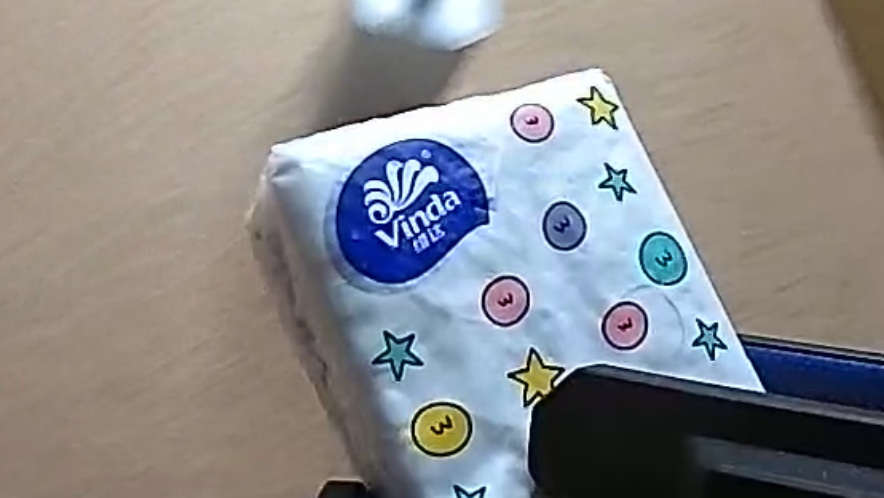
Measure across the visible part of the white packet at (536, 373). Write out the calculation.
Physical size ≈ 4.6 cm
Edge pixels: (351, 453), (716, 296)
Apparent size = √((716 - 351)² + (453 - 296)²) = 397 px
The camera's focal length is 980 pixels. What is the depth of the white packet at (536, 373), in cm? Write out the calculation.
Depth = focal length × physical size / apparent size = 980 × 4.6 / 397 = 11.4 cm
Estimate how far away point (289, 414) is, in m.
0.180
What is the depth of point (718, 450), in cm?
8.9
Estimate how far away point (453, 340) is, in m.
0.105
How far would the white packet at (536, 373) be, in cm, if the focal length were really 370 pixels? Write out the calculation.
Depth = focal length × physical size / apparent size = 370 × 4.6 / 397 = 4.3 cm
